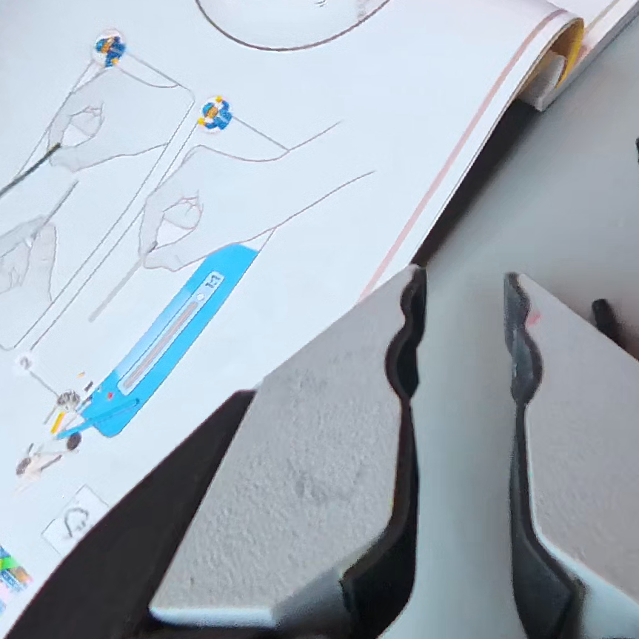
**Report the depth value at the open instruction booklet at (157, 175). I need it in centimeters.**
around 21.7 centimeters

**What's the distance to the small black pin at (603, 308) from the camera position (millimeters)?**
around 164 millimeters

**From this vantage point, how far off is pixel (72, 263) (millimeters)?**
around 223 millimeters

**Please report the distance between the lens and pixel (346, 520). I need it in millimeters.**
around 75 millimeters

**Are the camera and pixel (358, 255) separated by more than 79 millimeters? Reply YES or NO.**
YES

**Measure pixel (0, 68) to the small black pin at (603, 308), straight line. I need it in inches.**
around 9.0 inches

